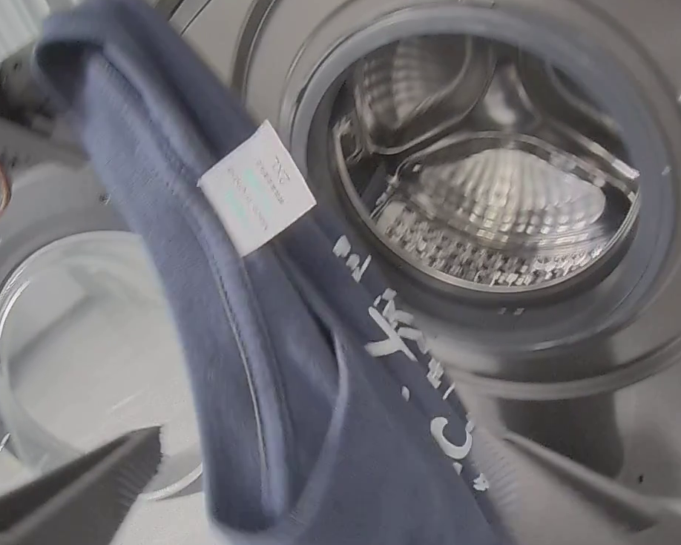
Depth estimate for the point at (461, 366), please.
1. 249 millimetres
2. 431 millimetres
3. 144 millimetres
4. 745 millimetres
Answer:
2.
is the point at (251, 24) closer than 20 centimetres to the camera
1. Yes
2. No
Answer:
2.
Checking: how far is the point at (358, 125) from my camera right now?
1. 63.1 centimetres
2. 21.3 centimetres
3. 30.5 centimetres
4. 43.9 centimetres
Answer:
1.
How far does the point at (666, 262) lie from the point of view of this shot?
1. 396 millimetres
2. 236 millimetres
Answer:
2.
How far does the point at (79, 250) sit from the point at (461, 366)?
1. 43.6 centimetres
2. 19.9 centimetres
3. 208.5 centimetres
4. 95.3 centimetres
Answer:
1.
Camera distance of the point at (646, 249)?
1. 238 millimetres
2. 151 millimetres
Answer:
1.
